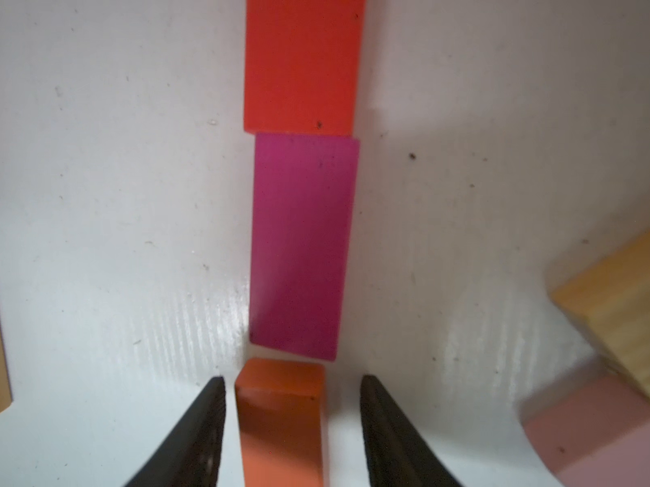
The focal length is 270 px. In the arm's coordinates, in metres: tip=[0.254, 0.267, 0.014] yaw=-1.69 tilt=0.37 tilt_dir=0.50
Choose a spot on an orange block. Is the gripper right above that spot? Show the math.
Orange block: pixel (279, 422)
Spot straight below the gripper: (290, 395)
Gap right in the image ≈ -0.003 m
Gap up in the image ≈ -0.004 m
Image right, in the arm's axes = (cos(yaw), sin(yaw)) = (cos(-1.69), sin(-1.69)) = (-0.119, -0.993)
Image up, in the arm's axes = (-sin(yaw), cos(yaw)) = (0.993, -0.119)
Move = gap right * image right + gap up * image up = -0.003 * (-0.119, -0.993) + (-0.004) * (0.993, -0.119) = (-0.004, 0.003) m
New position = tip + move = (0.254, 0.267) + (-0.004, 0.003) = (0.250, 0.270) m
Distance to move = sqrt((-0.004)^2 + 0.003^2) = 0.005 m
Lined up (within 0.02 m)? 0.005 < 0.02, so yes
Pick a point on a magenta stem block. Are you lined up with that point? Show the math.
Magenta stem block: pixel (300, 244)
Spot straight below the gripper: (290, 395)
Gap right in the image ≈ 0.003 m
Gap up in the image ≈ 0.050 m
Image right, in the arm's axes = (cos(yaw), sin(yaw)) = (cos(-1.69), sin(-1.69)) = (-0.119, -0.993)
Image up, in the arm's axes = (-sin(yaw), cos(yaw)) = (0.993, -0.119)
Move = gap right * image right + gap up * image up = 0.003 * (-0.119, -0.993) + 0.050 * (0.993, -0.119) = (0.049, -0.009) m
New position = tip + move = (0.254, 0.267) + (0.049, -0.009) = (0.303, 0.258) m
Distance to move = sqrt(0.049^2 + (-0.009)^2) = 0.050 m
Lined up (within 0.02 m)? 0.050 >= 0.02, so no
